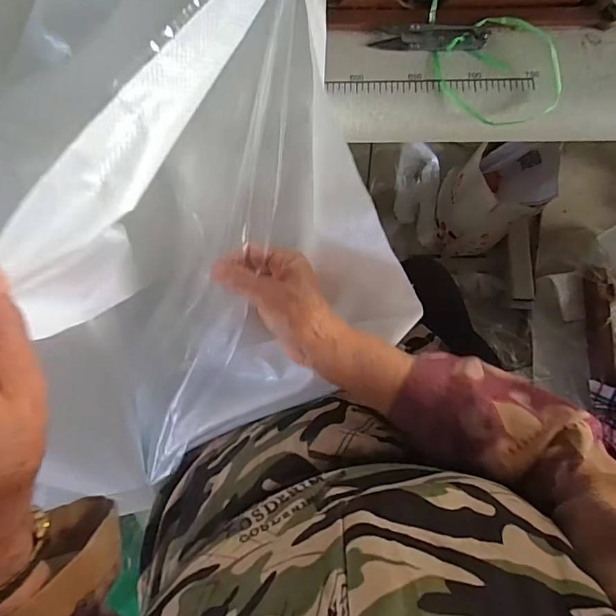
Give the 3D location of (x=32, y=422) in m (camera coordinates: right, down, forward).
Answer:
(-0.129, 0.053, 0.227)

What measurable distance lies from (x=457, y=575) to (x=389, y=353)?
0.172 meters

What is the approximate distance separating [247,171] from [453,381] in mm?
228

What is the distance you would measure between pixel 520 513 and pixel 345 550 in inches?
4.91

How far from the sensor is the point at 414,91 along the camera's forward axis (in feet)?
1.227

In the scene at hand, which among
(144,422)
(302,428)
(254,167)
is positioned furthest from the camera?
(144,422)

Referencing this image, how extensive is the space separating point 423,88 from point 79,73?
27.1 cm

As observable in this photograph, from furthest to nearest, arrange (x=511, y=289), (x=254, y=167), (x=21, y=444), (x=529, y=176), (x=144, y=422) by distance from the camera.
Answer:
(x=511, y=289) > (x=529, y=176) > (x=144, y=422) > (x=254, y=167) > (x=21, y=444)

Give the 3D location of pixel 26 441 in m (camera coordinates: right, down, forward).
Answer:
(-0.130, 0.061, 0.225)

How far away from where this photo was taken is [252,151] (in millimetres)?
342

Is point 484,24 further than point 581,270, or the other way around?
point 581,270

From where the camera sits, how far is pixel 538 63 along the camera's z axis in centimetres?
36.5

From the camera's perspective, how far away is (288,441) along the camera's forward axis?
0.389 metres

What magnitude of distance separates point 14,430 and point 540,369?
101.1 centimetres

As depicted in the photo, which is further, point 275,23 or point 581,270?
point 581,270

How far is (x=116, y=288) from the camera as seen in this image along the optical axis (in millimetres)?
390

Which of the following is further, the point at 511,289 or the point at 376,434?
the point at 511,289

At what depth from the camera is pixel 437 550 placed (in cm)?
21.1

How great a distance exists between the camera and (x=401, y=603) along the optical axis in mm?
169

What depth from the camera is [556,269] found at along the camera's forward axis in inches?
40.46

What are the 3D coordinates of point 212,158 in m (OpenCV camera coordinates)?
(-0.079, -0.125, 0.372)

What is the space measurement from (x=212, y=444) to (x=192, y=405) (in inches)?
1.66

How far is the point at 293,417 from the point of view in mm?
416
